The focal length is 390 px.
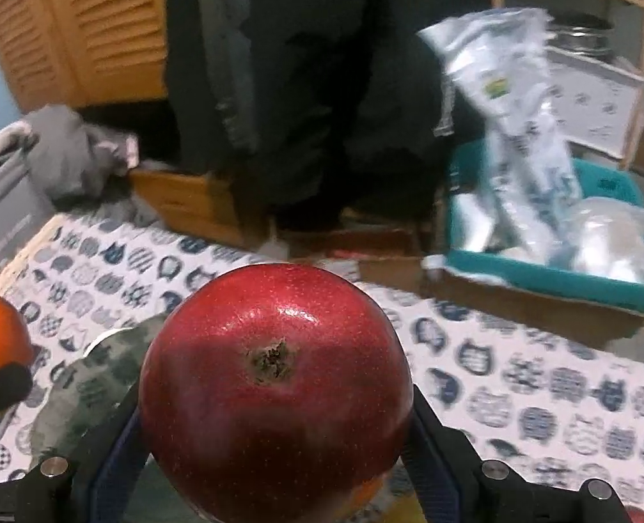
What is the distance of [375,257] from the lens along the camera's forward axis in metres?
0.761

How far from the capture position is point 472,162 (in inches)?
23.32

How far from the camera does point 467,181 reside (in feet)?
1.947

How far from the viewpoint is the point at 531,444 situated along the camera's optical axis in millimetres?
280

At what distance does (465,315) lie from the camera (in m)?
0.357

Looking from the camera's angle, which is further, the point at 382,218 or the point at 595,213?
the point at 382,218

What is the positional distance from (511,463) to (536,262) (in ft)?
0.979

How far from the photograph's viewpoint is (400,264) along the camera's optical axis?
72.4 centimetres

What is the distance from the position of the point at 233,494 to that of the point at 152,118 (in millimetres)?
1037

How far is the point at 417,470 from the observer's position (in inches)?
3.31

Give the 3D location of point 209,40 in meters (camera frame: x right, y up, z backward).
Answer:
(-0.156, 0.331, -0.503)

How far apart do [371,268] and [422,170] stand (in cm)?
21.4

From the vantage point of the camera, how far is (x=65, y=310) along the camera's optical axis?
16.87 inches

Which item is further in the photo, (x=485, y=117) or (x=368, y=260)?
(x=368, y=260)

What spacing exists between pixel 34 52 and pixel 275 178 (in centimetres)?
78.2

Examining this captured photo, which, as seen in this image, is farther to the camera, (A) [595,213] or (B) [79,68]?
(B) [79,68]

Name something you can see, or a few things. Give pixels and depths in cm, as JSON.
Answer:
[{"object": "plate", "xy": [100, 400], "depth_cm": 34.4}, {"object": "red apple", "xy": [275, 406], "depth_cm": 6.8}]

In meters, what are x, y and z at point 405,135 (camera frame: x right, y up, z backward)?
(0.128, 0.190, -0.567)
